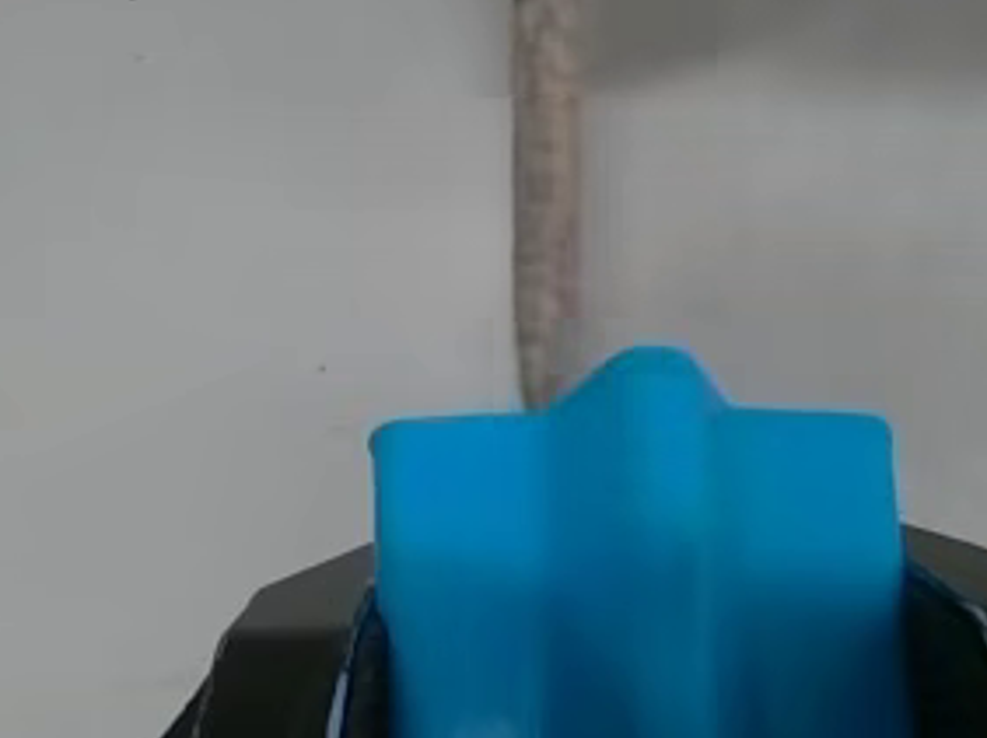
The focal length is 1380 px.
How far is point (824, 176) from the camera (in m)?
0.113
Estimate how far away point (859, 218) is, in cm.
11.2
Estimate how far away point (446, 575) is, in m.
0.082
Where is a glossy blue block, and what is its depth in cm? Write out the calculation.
Pixel: (638, 582)
Edges: (390, 639), (896, 607)
Size in pixels = √((896 - 390)² + (639 - 607)²) = 507 px
Actual size ≈ 3.0 cm
Depth = focal length · actual size / size in pixels = 1380 · 3.0 / 507 = 8.2 cm
